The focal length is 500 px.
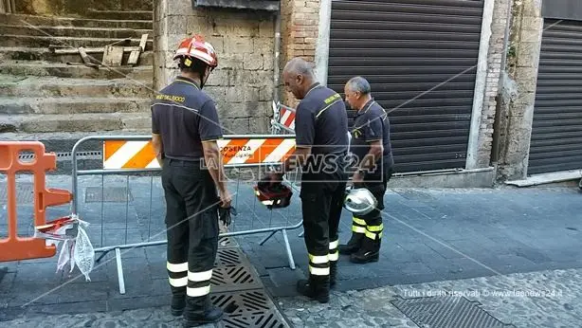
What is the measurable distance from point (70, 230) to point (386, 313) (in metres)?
2.54

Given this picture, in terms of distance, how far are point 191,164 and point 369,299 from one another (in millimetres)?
1887

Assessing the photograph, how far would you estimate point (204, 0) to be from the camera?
6758 mm

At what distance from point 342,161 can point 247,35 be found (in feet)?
12.6

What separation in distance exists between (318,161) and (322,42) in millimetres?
3783

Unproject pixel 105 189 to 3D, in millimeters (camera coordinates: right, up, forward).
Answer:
(-2437, -330, 6625)

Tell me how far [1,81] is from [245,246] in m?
5.63

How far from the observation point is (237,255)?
193 inches

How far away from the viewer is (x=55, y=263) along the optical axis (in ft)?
14.5

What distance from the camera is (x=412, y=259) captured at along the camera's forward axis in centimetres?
516

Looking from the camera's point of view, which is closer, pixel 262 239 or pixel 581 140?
pixel 262 239

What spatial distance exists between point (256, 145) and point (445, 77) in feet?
16.0

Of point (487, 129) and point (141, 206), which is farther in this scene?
point (487, 129)

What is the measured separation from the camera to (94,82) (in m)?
8.70

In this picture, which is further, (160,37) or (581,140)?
(581,140)

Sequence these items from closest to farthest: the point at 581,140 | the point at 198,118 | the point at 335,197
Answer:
the point at 198,118 → the point at 335,197 → the point at 581,140

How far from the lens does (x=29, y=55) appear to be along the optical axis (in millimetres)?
9102

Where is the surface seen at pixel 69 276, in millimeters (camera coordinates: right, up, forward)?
(-1843, -936, 4195)

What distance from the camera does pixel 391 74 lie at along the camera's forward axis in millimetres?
7953

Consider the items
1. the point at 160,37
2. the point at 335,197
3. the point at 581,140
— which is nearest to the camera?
the point at 335,197

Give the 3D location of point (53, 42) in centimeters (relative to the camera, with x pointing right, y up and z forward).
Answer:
(-450, 231, 954)

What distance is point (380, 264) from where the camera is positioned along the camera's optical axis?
499 cm

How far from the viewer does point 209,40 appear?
7125 millimetres
